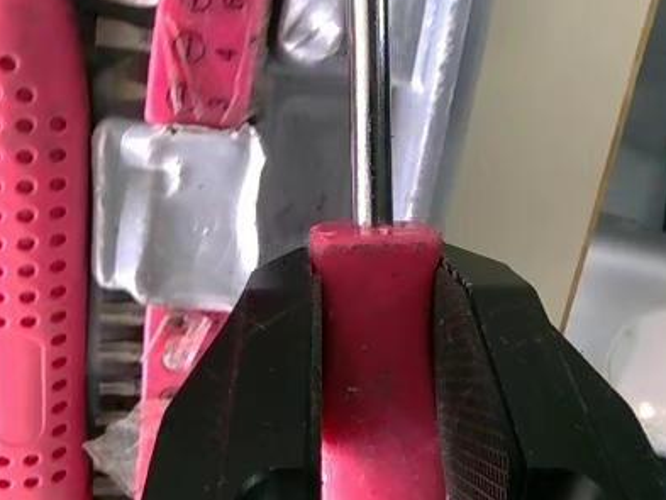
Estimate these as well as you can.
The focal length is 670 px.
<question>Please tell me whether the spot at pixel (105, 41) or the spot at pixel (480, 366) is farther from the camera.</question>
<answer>spot at pixel (105, 41)</answer>
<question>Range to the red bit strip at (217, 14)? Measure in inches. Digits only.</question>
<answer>4</answer>
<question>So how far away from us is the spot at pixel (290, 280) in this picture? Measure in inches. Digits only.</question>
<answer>3</answer>
